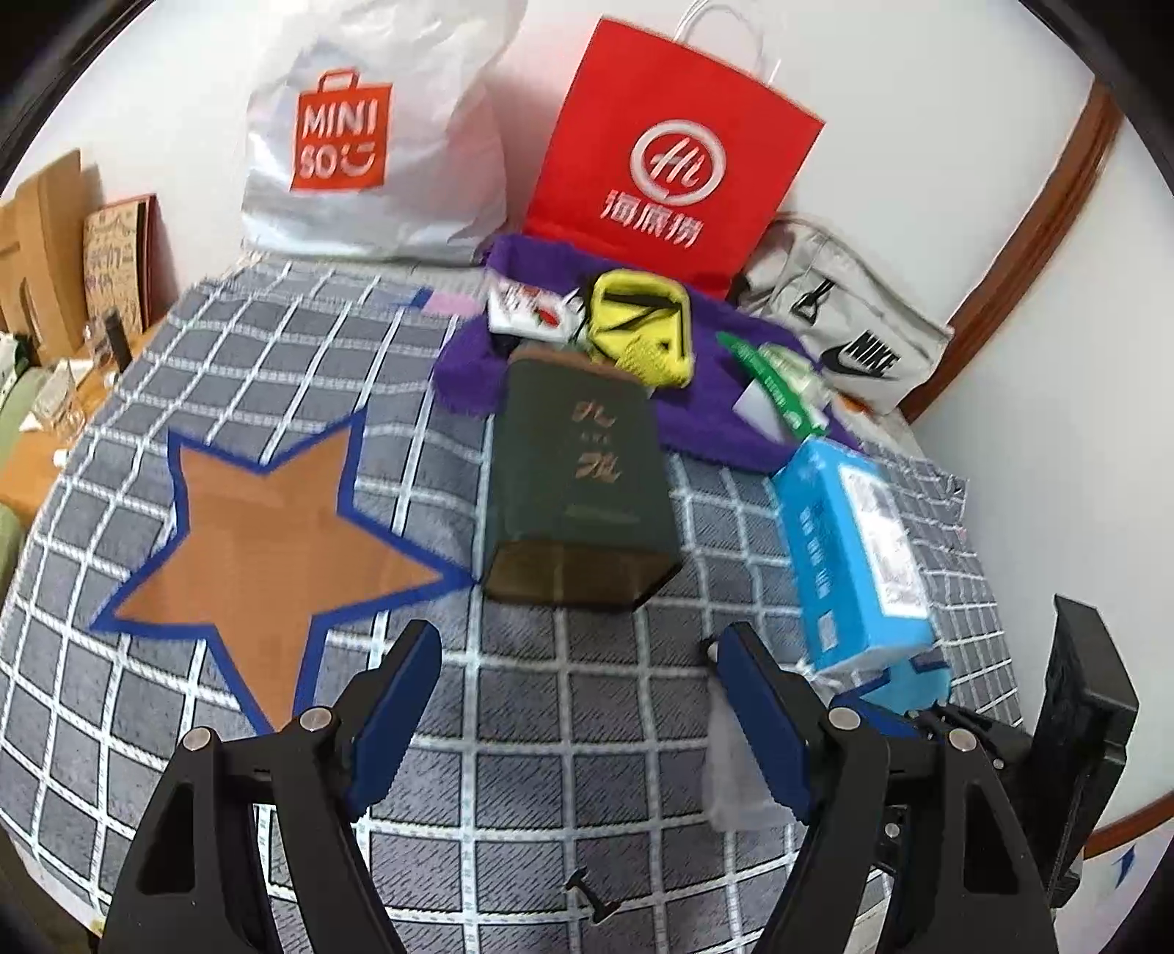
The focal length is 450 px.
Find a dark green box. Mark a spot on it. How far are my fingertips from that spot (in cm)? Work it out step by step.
Where the fingertips would meet: pixel (579, 628), depth ~ 13.1 cm
Dark green box: pixel (580, 525), depth ~ 17.5 cm
Forward = object depth - fingertip depth = 17.5 - 13.1 = 4.4 cm
Right of the fingertips ~ 0.1 cm
Down from the fingertips ~ -2.9 cm
Distance = sqrt(forward**2 + right**2 + down**2) = sqrt(4.4**2 + 0.1**2 + (-2.9)**2) = 5.3 cm
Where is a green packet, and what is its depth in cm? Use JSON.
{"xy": [789, 405], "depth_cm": 34.5}
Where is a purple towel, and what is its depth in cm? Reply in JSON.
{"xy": [698, 422], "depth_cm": 28.9}
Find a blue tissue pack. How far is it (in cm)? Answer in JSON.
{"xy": [858, 577], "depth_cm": 23.3}
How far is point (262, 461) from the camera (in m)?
0.200
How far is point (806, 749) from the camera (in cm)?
6.4
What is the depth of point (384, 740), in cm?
6.9
